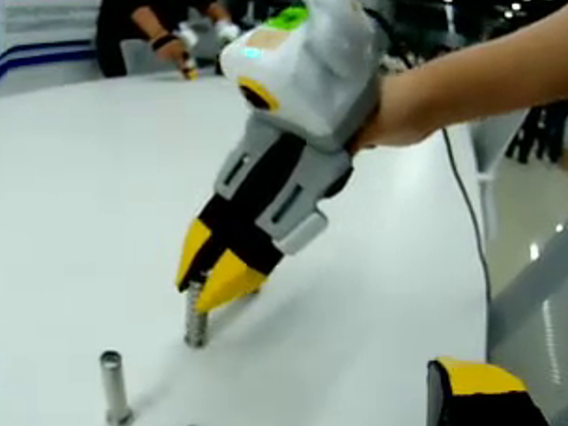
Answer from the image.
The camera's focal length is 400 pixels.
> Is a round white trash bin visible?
No
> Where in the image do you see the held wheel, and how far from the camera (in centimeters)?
No held wheel in view, so I can't say.
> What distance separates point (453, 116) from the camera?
24.9 centimetres
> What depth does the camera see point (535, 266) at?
34.1 centimetres
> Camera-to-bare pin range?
18.3 centimetres
